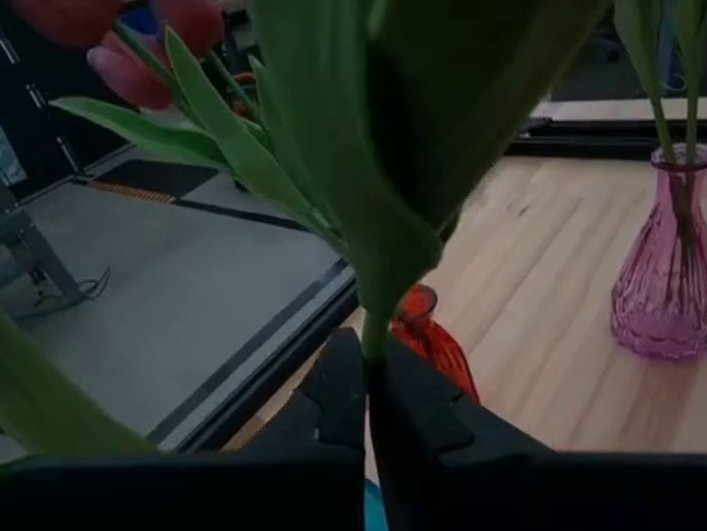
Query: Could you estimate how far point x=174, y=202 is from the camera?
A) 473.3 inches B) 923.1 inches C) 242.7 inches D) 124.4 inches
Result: D
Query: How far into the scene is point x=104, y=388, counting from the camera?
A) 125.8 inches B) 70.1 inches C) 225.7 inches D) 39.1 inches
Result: B
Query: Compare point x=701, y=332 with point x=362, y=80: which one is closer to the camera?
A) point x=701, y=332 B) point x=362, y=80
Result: B
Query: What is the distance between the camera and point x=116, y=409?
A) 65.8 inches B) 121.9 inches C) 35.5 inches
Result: A
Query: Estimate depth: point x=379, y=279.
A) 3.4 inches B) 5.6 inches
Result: A
